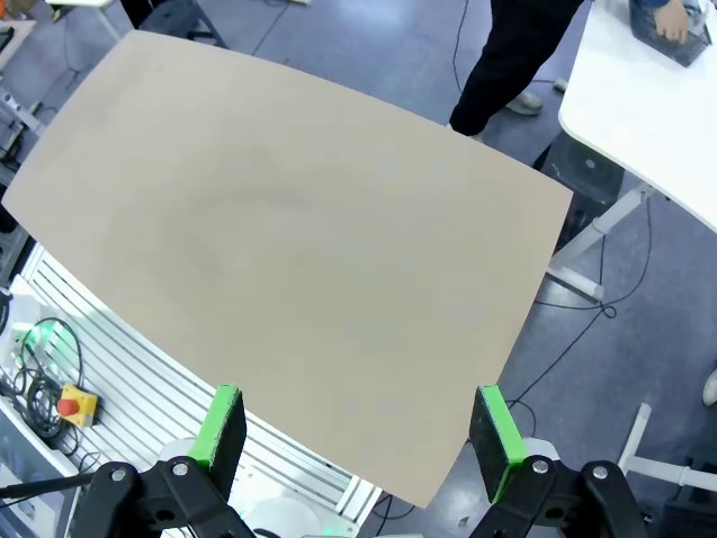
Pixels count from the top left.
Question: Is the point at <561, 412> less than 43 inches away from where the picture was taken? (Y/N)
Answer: N

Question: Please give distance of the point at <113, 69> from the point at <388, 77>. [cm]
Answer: 133.5 centimetres

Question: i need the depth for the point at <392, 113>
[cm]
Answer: 73.6 centimetres

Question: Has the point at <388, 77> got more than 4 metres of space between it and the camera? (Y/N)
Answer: N

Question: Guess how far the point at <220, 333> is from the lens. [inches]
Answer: 24.9 inches

